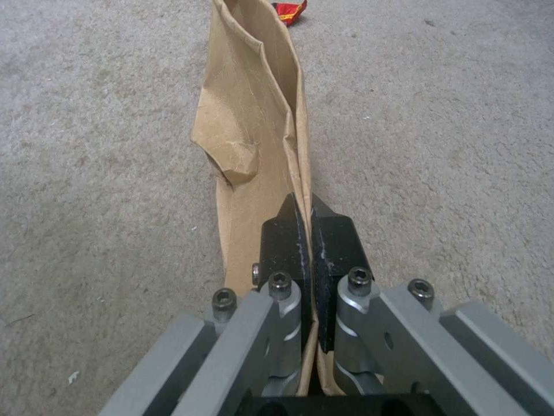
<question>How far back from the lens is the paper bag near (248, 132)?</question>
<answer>19.1 cm</answer>
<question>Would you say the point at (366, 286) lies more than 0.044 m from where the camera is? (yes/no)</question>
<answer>Yes</answer>
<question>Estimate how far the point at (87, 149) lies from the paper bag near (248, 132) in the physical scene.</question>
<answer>14.9 cm</answer>
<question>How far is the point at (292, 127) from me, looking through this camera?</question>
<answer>14.3 cm</answer>
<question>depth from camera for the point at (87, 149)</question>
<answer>23.9 cm</answer>
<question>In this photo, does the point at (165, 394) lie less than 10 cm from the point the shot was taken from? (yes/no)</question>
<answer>Yes</answer>
